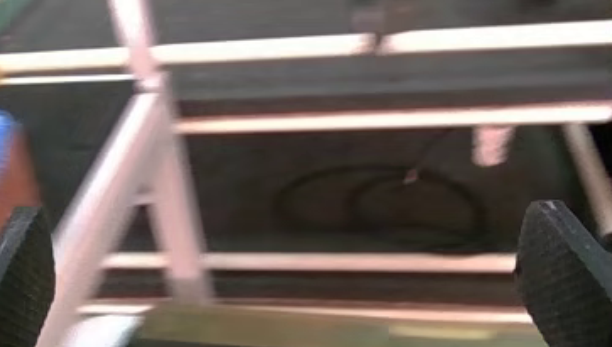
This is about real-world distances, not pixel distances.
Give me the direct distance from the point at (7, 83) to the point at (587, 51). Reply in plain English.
Straight-line distance, the point at (7, 83) to the point at (587, 51): 0.732 metres.
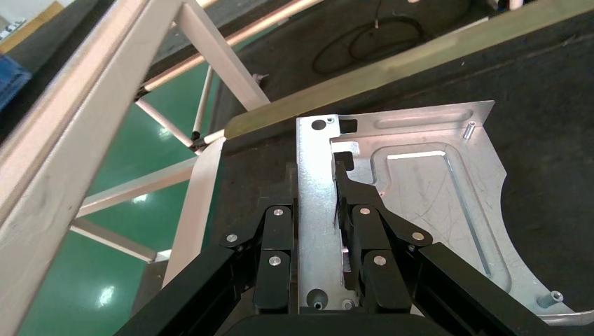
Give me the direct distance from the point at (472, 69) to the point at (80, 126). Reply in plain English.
Straight-line distance, the point at (472, 69) to the point at (80, 126): 0.326 metres.
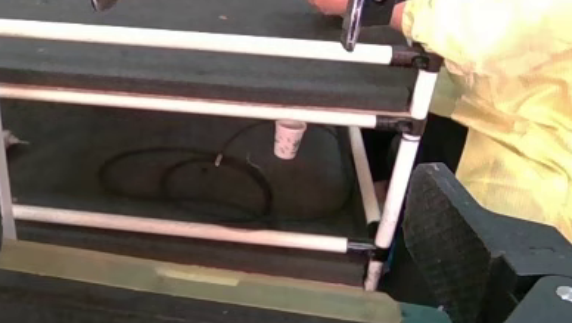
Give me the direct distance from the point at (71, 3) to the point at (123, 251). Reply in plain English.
Straight-line distance, the point at (71, 3) to the point at (123, 251): 0.493 metres.
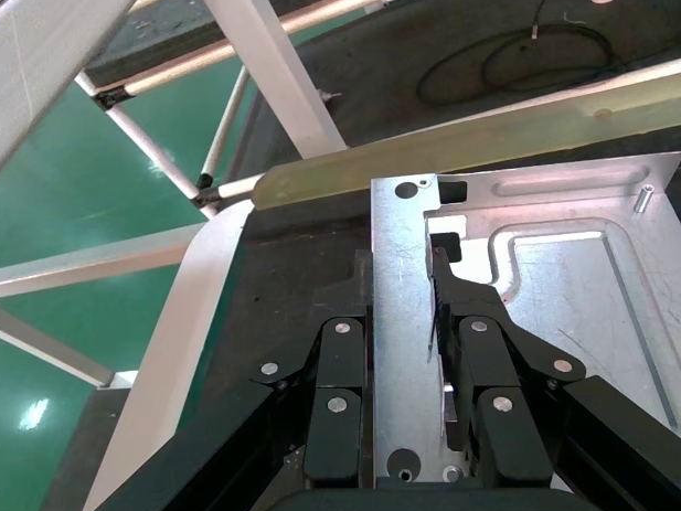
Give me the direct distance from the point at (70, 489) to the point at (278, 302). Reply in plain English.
Straight-line distance, the point at (70, 489) to the point at (278, 302): 0.798 metres.
